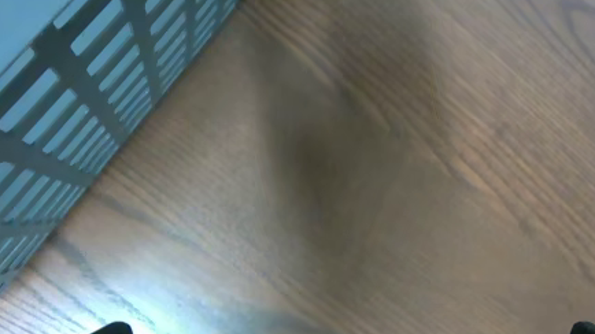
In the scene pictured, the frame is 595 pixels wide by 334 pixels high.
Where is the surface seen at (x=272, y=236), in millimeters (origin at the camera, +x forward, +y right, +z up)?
(381, -21, -59)

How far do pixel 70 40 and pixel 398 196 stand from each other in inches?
11.78

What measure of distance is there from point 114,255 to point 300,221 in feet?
0.491

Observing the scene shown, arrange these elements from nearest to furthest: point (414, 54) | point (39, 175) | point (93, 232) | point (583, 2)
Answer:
point (39, 175), point (93, 232), point (414, 54), point (583, 2)

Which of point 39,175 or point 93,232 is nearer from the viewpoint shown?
point 39,175

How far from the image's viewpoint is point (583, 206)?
17.01 inches

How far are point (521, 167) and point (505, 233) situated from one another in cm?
7.0

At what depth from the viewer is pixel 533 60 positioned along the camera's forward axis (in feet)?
1.488

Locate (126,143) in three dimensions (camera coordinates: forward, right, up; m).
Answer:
(0.378, -0.136, 0.019)

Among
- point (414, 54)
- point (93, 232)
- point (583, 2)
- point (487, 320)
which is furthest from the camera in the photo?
point (583, 2)

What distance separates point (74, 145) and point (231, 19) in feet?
0.672

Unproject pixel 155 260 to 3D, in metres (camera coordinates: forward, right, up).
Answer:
(0.364, -0.112, -0.075)

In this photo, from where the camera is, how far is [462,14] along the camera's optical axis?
0.450m

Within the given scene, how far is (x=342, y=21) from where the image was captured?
0.428 m

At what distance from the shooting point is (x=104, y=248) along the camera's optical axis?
360 mm

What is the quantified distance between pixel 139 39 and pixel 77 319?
0.230 meters

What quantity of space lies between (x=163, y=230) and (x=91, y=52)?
0.201 meters

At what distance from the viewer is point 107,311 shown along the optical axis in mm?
352

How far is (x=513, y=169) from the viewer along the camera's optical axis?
427 mm

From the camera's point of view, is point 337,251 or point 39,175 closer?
point 39,175

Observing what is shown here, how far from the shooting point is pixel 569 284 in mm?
414

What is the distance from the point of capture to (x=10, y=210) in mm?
233
